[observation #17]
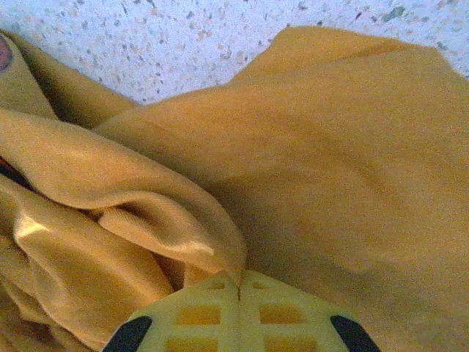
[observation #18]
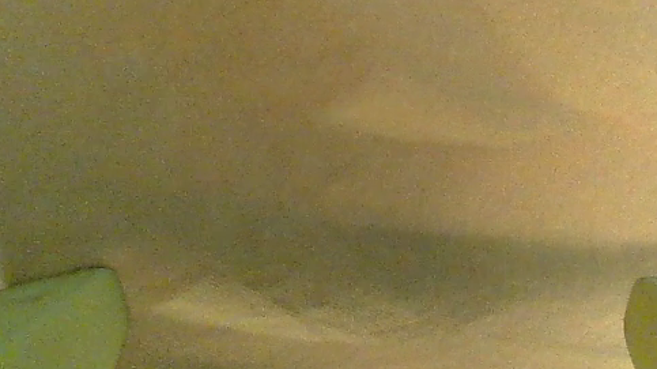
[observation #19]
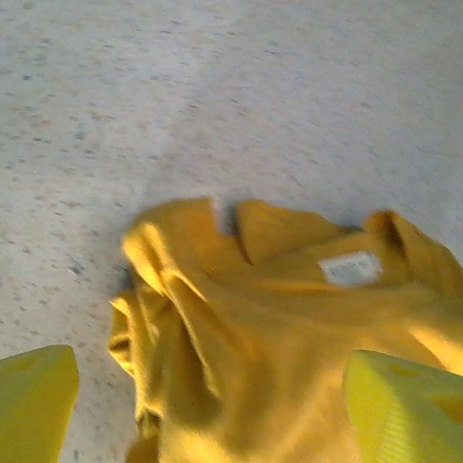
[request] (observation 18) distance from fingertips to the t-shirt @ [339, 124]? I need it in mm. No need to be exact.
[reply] The gap is 35 mm.
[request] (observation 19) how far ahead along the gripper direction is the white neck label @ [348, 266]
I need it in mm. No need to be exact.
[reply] Roughly 117 mm.
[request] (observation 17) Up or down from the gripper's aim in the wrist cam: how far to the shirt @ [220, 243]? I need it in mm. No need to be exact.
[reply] Go 14 mm up.
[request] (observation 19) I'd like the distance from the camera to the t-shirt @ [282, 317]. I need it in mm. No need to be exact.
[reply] Around 163 mm.
